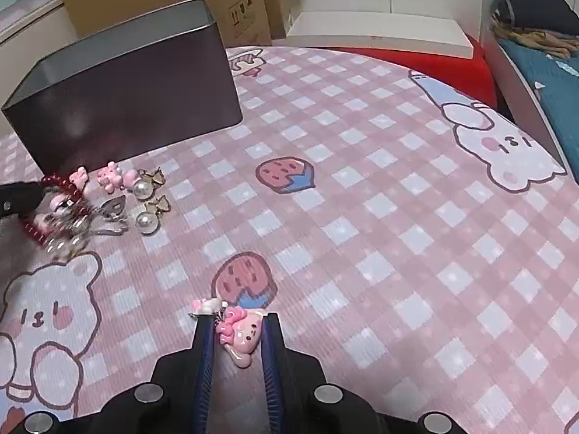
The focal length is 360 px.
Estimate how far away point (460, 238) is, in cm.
13.6
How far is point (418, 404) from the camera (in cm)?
10.1
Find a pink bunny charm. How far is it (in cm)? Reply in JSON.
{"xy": [238, 329], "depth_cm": 13.2}
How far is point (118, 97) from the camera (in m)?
0.193
